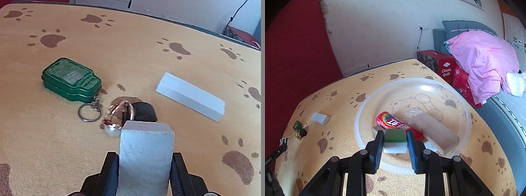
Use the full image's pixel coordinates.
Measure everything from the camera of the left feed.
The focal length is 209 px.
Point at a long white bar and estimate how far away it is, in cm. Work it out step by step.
Position in the image: (191, 96)
Opposite edges: (159, 80), (224, 112)
Apparent size = sqrt((224 - 159)^2 + (112 - 80)^2) = 72 px
Real size: about 9.1 cm
Distance = focal length * real size / apparent size = 209 * 9.1 / 72 = 26.4 cm
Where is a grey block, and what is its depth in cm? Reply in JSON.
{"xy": [146, 162], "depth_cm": 11.2}
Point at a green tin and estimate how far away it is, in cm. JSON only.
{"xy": [71, 80], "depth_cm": 21.3}
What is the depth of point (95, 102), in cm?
22.4
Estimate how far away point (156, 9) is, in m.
1.460
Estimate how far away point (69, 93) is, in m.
0.210
